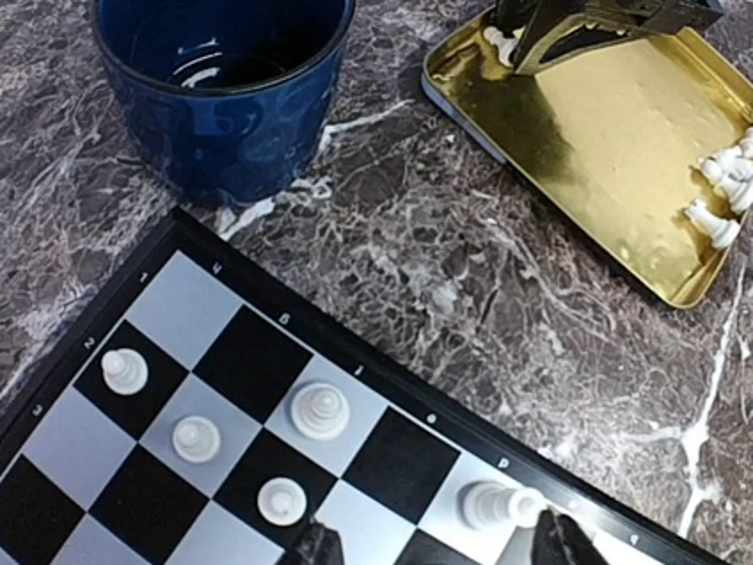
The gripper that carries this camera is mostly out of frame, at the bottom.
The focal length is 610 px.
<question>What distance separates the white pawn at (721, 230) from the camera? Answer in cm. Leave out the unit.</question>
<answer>28.3</answer>
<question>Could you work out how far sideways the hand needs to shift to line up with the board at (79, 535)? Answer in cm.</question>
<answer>left by 11.9</answer>
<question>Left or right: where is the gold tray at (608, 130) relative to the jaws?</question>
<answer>right</answer>
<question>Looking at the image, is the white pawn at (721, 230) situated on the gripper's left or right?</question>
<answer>right</answer>
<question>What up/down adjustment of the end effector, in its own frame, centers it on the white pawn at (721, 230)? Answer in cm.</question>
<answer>down by 3.1</answer>
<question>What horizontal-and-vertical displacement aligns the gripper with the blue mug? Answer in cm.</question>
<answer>left by 8.9, up by 7.2</answer>
